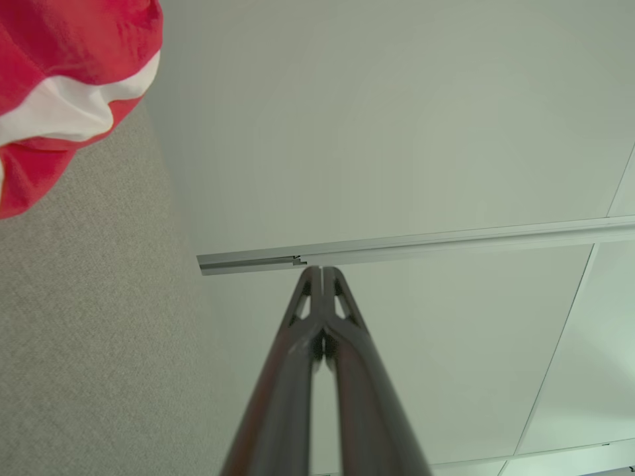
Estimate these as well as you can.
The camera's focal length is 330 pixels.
[request] Which is nearest the camera out of point 17,100 and point 633,226?
(a) point 633,226 (b) point 17,100
[reply] b
[request] Tell me how far it is between point 40,378 and point 462,38.
(a) 0.645 m (b) 1.258 m
[reply] a
[request] Find which of point 422,118 and point 40,378 lies farther from the camera.
(a) point 40,378 (b) point 422,118
[reply] b
[request] What's the camera's distance to point 462,38?
(a) 2.406 m (b) 0.231 m (c) 1.102 m (d) 0.505 m
[reply] d
[request] Compute the depth of point 222,69 in camera coordinates.
(a) 1.041 m (b) 2.008 m (c) 0.279 m (d) 0.539 m
[reply] d
